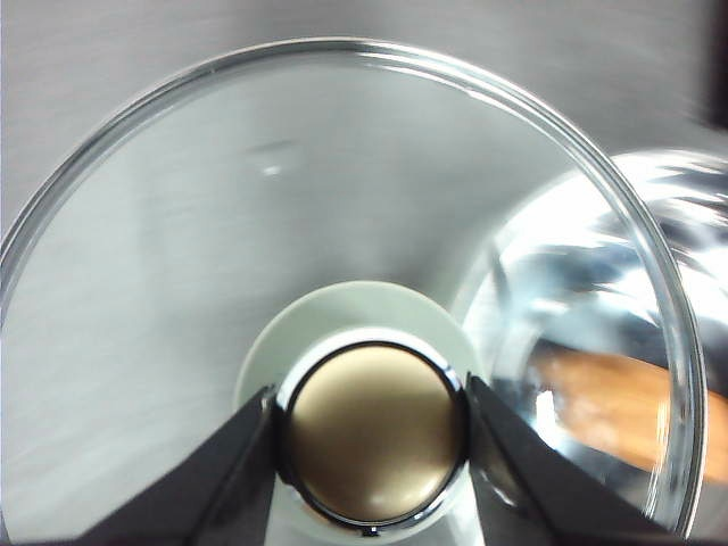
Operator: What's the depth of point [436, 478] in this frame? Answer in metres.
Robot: The depth is 0.110 m.
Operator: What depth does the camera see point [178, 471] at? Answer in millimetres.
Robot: 85 mm or so.
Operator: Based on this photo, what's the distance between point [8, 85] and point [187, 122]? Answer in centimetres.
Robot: ~12.7 cm
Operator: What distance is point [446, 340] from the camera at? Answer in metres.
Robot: I'd estimate 0.247 m.
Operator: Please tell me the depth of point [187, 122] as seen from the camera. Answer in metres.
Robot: It's 0.366 m away.
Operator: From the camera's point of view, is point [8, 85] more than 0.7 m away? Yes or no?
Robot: no
